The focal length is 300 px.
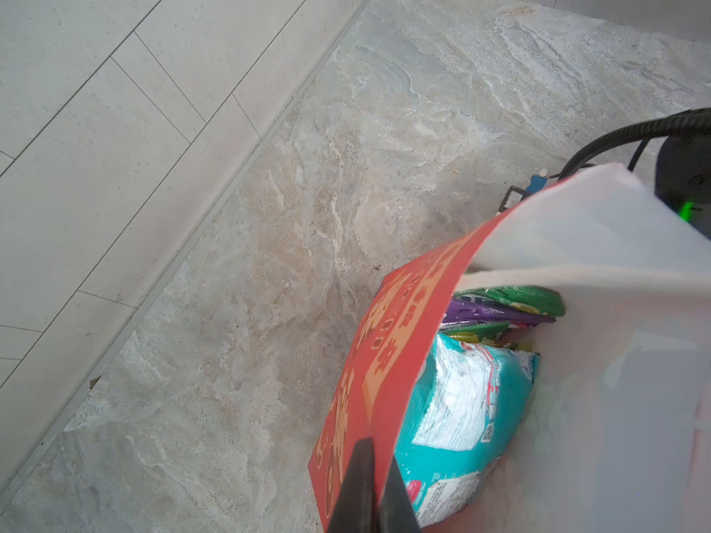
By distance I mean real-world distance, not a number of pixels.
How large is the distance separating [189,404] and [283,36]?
527 millimetres

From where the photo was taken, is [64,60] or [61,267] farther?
[61,267]

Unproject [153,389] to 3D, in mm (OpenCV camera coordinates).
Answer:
(-264, 152, 404)

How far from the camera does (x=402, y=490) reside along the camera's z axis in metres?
0.068

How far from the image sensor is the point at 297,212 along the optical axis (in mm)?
453

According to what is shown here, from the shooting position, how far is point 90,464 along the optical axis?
1.271ft

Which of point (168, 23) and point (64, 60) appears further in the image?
point (168, 23)

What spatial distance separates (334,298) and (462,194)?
0.740ft

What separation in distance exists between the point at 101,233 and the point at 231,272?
0.564ft

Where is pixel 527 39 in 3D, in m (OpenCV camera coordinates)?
(0.283, -0.348, 0.483)

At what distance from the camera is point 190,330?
422mm

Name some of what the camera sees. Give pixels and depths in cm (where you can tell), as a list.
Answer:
- purple packet (487, 314)
- crinkly teal plastic packet (458, 415)
- beige marbled table (279, 230): 44.8 cm
- pale tiled wall (70, 161): 36.3 cm
- glossy green packet (518, 300)

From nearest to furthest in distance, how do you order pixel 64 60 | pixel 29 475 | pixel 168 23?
pixel 64 60
pixel 168 23
pixel 29 475

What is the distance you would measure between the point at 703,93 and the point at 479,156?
32.8 centimetres

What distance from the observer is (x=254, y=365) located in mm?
391

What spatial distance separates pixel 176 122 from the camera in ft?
1.407

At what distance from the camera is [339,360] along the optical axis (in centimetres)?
37.3

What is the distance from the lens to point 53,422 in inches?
16.32
